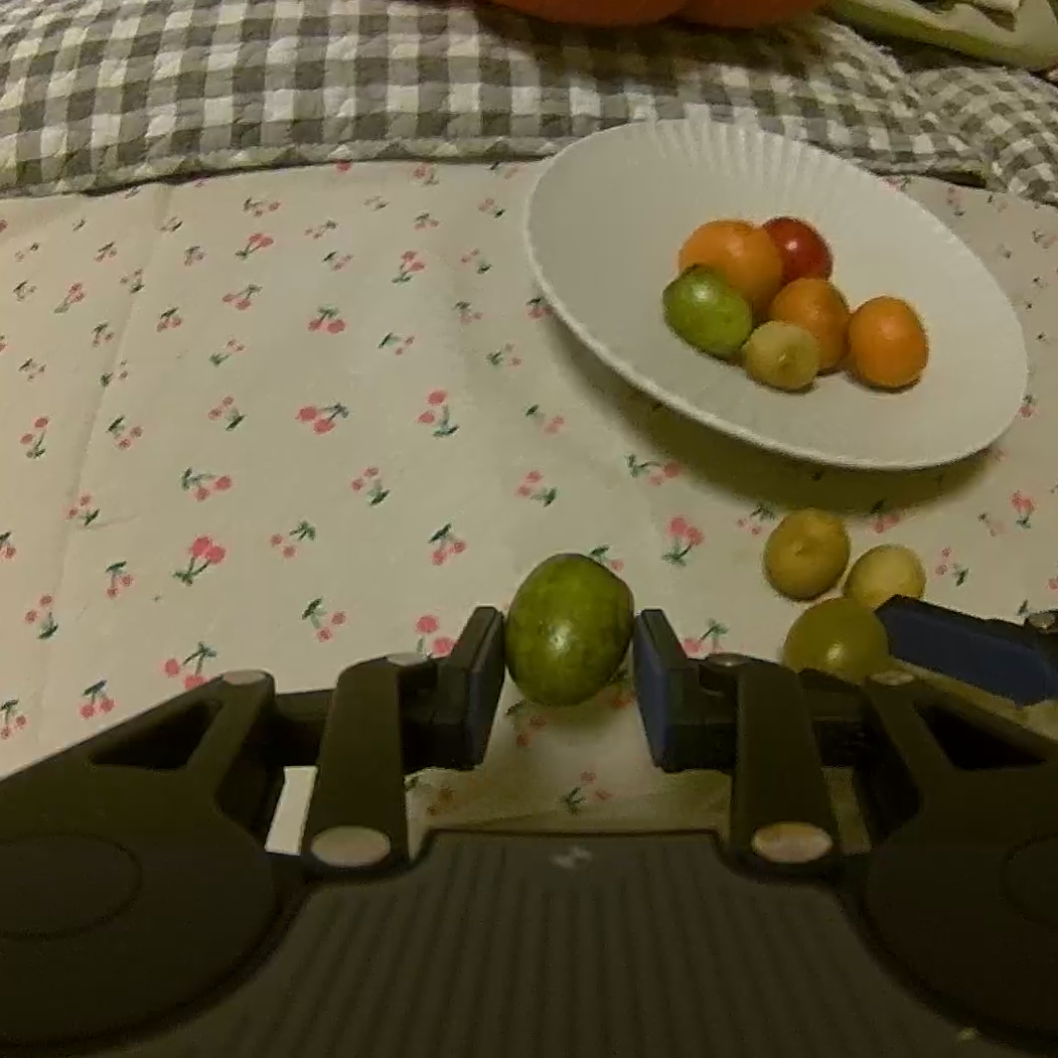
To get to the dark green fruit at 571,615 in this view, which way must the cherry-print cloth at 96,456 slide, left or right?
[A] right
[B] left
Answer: A
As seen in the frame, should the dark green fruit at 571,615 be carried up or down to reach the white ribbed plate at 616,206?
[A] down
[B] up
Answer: B
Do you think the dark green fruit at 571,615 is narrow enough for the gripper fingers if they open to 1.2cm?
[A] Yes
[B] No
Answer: B
